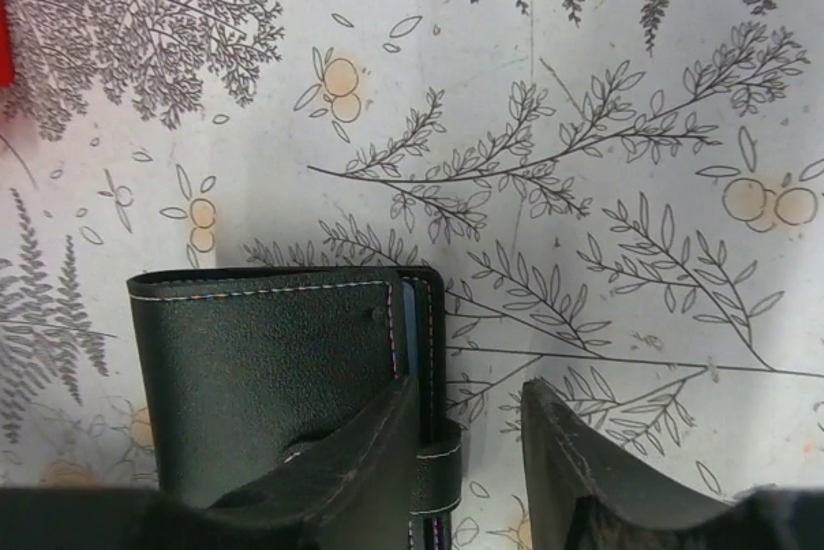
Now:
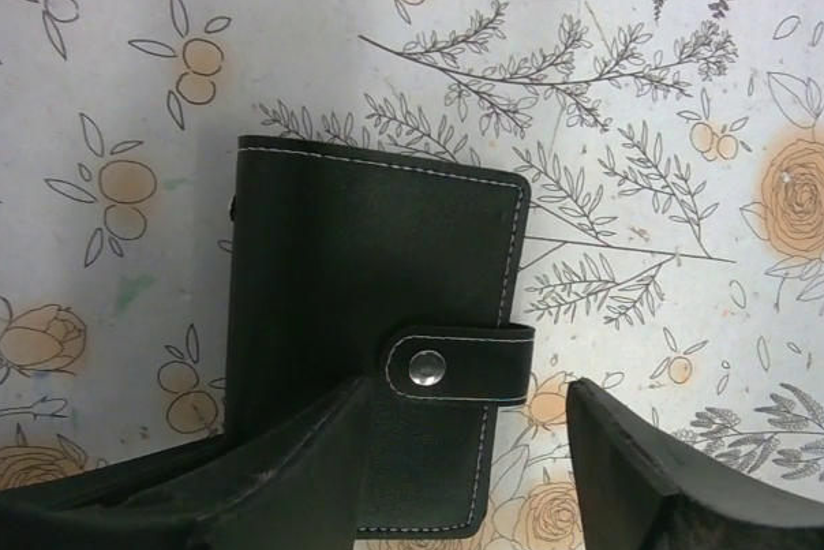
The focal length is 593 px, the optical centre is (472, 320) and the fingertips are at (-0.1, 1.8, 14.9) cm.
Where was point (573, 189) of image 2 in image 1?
[547, 291]
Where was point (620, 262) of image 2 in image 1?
[620, 378]
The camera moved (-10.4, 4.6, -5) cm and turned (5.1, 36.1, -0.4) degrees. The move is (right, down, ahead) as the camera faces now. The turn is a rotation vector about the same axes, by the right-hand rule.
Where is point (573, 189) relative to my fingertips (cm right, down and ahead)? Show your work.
Same point in image 1: (547, 291)
Lens distortion: small
Without the rotation = (547, 291) rotated by (-5.1, -36.1, 0.4) degrees = (145, 345)
Shift in x = 145 - 573 = -428 px
Pixels from centre = 145 - 472 = -327 px
Depth = (focal length * move right - pixels from centre * move ahead) / shift = (593 * (-10.4) - (-327) * (-5)) / (-428) = (-6167.2 - 1635) / (-428) = -7802.2 / (-428) = 18.2 cm
Right of the camera = (x - centre x) * depth / focal length = (573 - 472) * 18.2 / 593 = 3.1 cm
Down from the camera = (y - centre y) * depth / focal length = (189 - 320) * 18.2 / 593 = -4.0 cm
From the fingertips = (right, down, depth) - fingertips = (3.1, -4.0, 18.2) - (-0.1, 1.8, 14.9) = (3.2, -5.8, 3.3) cm
Between the fingers? no
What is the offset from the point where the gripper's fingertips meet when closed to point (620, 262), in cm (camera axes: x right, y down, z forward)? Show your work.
Same point in image 1: (620, 378)
Lens distortion: small
Without the rotation = (620, 378) rotated by (-5.1, -36.1, 0.4) degrees = (230, 438)
Shift in x = 230 - 620 = -390 px
Pixels from centre = 230 - 472 = -242 px
Depth = (focal length * move right - pixels from centre * move ahead) / shift = (593 * (-10.4) - (-242) * (-5)) / (-390) = (-6167.2 - 1210) / (-390) = -7377.2 / (-390) = 18.9 cm
Right of the camera = (x - centre x) * depth / focal length = (620 - 472) * 18.9 / 593 = 4.7 cm
Down from the camera = (y - centre y) * depth / focal length = (262 - 320) * 18.9 / 593 = -1.8 cm
From the fingertips = (right, down, depth) - fingertips = (4.7, -1.8, 18.9) - (-0.1, 1.8, 14.9) = (4.8, -3.6, 4.0) cm
Between the fingers? no
